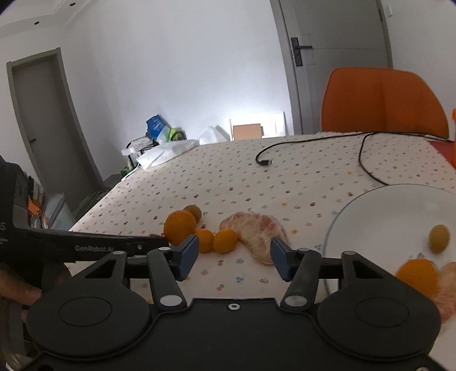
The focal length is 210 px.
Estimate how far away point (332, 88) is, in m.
0.556
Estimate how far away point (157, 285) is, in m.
0.063
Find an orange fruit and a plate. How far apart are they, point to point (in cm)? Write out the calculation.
Orange fruit: at (225, 240), depth ≈ 21.3 cm
Plate: at (387, 224), depth ≈ 17.2 cm
Offset in the image plane ≈ 16.4 cm
Depth offset = 21.3 - 17.2 = 4.1 cm
Distance = sqrt(offset in the image plane^2 + depth offset^2) = sqrt(16.4^2 + 4.1^2) = 16.9 cm
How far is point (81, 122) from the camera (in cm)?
216.4
